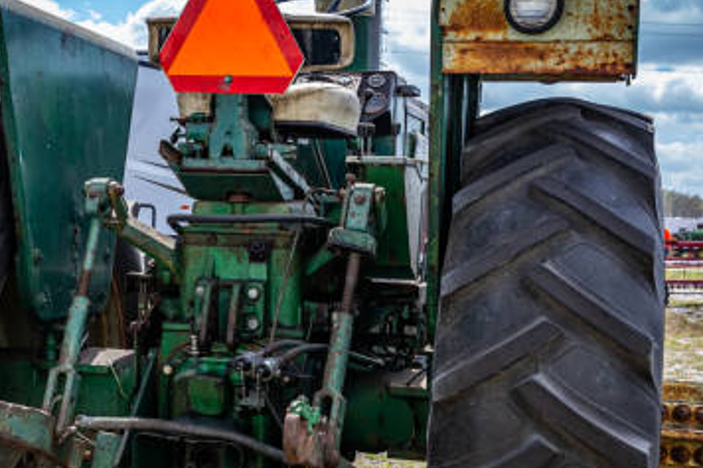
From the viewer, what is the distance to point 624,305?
2.09 meters

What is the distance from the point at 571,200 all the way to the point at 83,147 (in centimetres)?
178

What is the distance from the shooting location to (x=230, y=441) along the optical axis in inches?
103

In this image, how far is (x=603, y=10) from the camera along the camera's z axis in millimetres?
2542

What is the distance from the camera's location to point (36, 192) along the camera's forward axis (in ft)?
9.74

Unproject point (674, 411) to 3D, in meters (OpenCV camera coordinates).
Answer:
(0.95, 0.53, 3.02)

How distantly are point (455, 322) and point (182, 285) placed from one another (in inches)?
47.1

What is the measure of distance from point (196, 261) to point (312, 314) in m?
0.40

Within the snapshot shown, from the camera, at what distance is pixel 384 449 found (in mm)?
3270

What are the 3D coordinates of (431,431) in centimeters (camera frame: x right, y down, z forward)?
(16, 40, 202)

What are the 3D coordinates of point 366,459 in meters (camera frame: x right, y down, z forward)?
(0.09, 1.36, 5.98)

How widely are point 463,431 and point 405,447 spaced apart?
125 centimetres

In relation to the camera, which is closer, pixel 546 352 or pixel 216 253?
pixel 546 352

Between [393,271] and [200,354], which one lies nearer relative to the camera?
[200,354]

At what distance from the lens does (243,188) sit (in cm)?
300

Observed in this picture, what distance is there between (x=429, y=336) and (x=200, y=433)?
0.86 m

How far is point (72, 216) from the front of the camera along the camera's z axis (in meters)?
3.22

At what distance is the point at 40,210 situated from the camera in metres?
2.99

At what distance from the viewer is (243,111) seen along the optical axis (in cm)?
298

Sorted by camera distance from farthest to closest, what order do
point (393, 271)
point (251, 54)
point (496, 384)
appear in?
point (393, 271) → point (251, 54) → point (496, 384)

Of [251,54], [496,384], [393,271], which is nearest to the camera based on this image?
[496,384]

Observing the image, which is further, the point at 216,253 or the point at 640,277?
the point at 216,253

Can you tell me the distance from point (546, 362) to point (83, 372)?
63.9 inches
